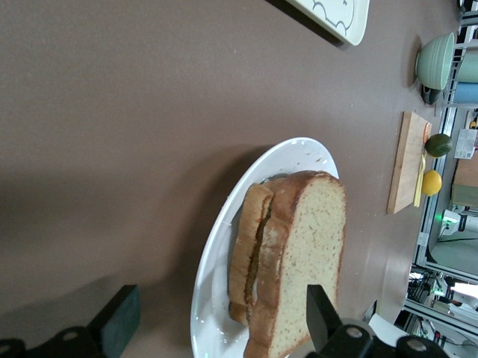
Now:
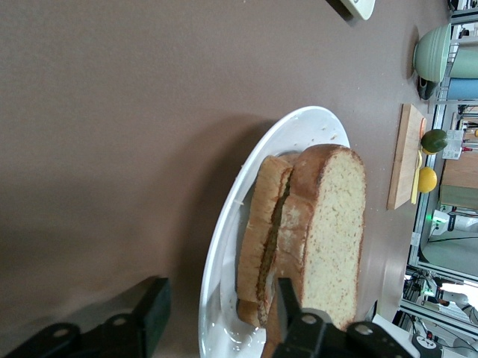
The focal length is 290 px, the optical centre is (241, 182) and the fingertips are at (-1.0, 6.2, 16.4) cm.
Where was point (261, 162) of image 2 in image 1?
[247, 189]
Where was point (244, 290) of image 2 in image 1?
[234, 294]
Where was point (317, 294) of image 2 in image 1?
[294, 300]
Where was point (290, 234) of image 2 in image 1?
[269, 251]
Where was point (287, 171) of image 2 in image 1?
[268, 197]
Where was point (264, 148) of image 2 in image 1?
[248, 179]
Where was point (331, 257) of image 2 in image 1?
[309, 269]
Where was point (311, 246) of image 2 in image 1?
[286, 261]
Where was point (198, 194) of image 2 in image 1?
[195, 214]
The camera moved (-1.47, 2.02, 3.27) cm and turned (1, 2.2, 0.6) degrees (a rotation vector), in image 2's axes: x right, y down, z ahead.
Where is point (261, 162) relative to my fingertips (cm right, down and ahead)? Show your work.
Same point in image 1: (247, 189)
Lens distortion: small
Without the rotation = (247, 189) rotated by (-1, -2.2, -0.6) degrees = (236, 194)
Parallax in y = 194 - 162 = 32 px
Pixels from centre = 194 - 182 = 12 px
Depth = (focal length · move down - pixels from centre · move ahead) / parallax = (290 · 2.02 - 12 · 3.27) / 32 = (585.8 - 39.24) / 32 = 546.56 / 32 = 17.1 cm
Right of the camera = (x - centre x) · depth / focal length = (261 - 241) · 17.1 / 290 = 1.2 cm
Down from the camera = (y - centre y) · depth / focal length = (162 - 182) · 17.1 / 290 = -1.2 cm
From the fingertips = (right, down, depth) - fingertips = (1.2, -1.2, 17.1) - (-1.0, 6.2, 16.4) = (2.2, -7.4, 0.7) cm
If I closed now, would that point be between the fingertips? no
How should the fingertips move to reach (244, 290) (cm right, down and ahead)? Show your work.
Same point in image 1: (234, 294)
Lens distortion: small
Without the rotation = (234, 294) rotated by (-1, -2.2, -0.6) degrees = (224, 300)
Parallax in x = 224 - 244 = -20 px
Pixels from centre = 224 - 241 = -17 px
Depth = (focal length · move right - pixels from centre · move ahead) / parallax = (290 · (-1.47) - (-17) · 3.27) / (-20) = (-426.3 - (-55.59)) / (-20) = -370.71 / (-20) = 18.5 cm
Right of the camera = (x - centre x) · depth / focal length = (244 - 241) · 18.5 / 290 = 0.2 cm
Down from the camera = (y - centre y) · depth / focal length = (290 - 182) · 18.5 / 290 = 6.9 cm
From the fingertips = (right, down, depth) - fingertips = (0.2, 6.9, 18.5) - (-1.0, 6.2, 16.4) = (1.2, 0.7, 2.1) cm
If I closed now, would that point be between the fingertips? no
